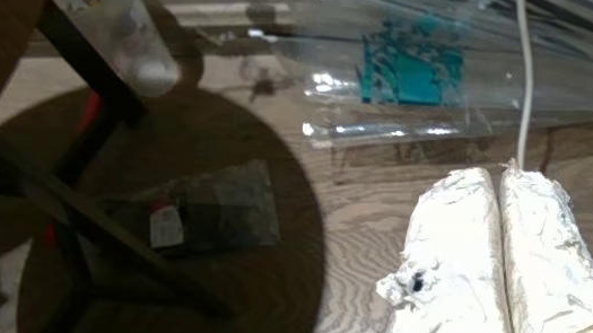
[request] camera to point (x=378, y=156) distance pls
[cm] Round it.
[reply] Roughly 82 centimetres from the viewpoint.
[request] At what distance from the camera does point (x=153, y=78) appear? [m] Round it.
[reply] I'd say 0.94 metres.
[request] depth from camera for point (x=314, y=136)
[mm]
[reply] It's about 819 millimetres away.
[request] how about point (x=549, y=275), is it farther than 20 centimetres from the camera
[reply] No.
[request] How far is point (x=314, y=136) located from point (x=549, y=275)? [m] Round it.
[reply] Best guess: 0.74 metres.
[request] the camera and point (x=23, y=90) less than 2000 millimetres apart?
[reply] Yes.
